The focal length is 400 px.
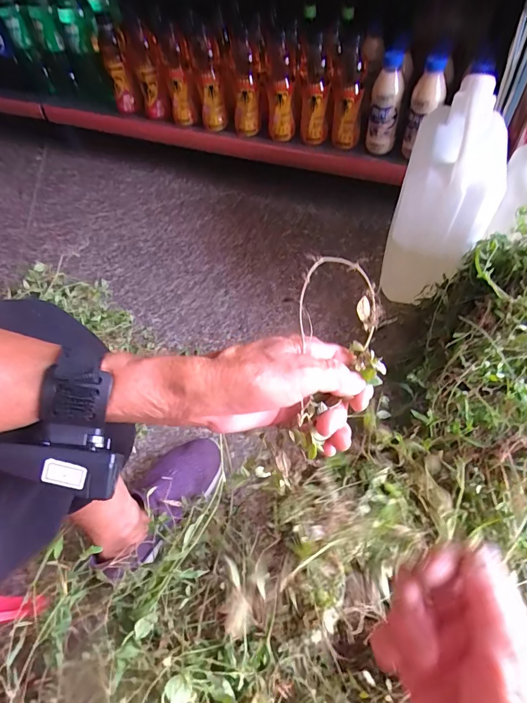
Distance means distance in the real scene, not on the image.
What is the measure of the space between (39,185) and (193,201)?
521mm

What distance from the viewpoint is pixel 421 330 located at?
751mm

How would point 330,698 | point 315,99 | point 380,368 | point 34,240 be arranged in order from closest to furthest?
point 380,368
point 330,698
point 315,99
point 34,240

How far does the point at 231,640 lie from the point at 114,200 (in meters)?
1.055

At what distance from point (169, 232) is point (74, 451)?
0.874 metres

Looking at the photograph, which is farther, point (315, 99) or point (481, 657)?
point (315, 99)

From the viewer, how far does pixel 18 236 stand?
108.6cm

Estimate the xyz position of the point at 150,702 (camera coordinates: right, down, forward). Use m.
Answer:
(-0.135, 0.415, 0.478)

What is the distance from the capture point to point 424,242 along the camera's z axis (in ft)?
2.429

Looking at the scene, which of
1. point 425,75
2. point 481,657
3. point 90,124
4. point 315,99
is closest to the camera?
point 481,657

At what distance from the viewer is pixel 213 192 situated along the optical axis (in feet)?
3.726

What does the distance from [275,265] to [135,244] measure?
36.5 centimetres

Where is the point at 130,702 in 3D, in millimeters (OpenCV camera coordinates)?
(-156, 412, 474)

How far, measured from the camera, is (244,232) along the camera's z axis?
1.020 meters

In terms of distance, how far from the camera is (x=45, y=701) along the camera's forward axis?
1.458ft

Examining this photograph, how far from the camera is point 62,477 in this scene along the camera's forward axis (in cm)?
24.5

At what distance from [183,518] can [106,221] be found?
83.9 centimetres

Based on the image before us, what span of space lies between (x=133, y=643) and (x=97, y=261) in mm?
809

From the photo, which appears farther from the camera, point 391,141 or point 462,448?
point 391,141

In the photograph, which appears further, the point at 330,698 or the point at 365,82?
the point at 365,82

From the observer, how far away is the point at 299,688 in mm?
500

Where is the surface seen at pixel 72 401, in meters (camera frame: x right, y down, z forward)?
(-0.107, 0.028, 0.227)

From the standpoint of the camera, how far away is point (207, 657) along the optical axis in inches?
20.06
